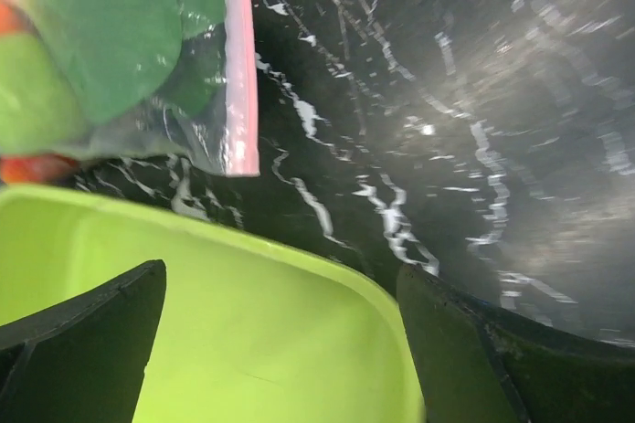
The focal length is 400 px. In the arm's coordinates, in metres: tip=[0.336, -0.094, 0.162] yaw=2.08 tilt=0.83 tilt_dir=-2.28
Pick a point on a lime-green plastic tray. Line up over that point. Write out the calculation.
Lime-green plastic tray: pixel (280, 363)
Where the gripper would land: (354, 227)
Gap right in the picture ≈ -0.057 m
Gap up in the picture ≈ -0.114 m
Picture right, in the arm's axes = (cos(yaw), sin(yaw)) = (cos(2.08), sin(2.08)) = (-0.487, 0.873)
Picture up, in the arm's axes = (-sin(yaw), cos(yaw)) = (-0.873, -0.487)
Move = gap right × picture right + gap up × picture up = -0.057 × (-0.487, 0.873) + (-0.114) × (-0.873, -0.487) = (0.127, 0.006) m
New position = tip + move = (0.336, -0.094) + (0.127, 0.006) = (0.463, -0.088) m
Length of the move = √(0.127² + 0.006²) = 0.127 m
Lined up to begin with (within 0.02 m)? 0.127 ≥ 0.02, so no
